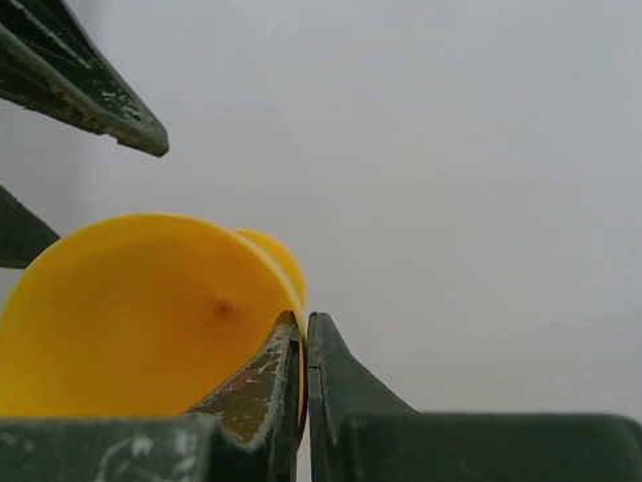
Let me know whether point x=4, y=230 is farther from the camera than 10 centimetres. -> Yes.
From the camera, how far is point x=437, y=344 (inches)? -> Close to 22.2 inches.
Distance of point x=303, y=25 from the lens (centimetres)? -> Approximately 60.5 centimetres.
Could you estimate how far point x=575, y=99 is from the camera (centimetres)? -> Estimated at 55.2 centimetres.
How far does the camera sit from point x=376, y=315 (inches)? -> Roughly 22.8 inches from the viewpoint.
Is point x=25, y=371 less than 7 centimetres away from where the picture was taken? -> No.
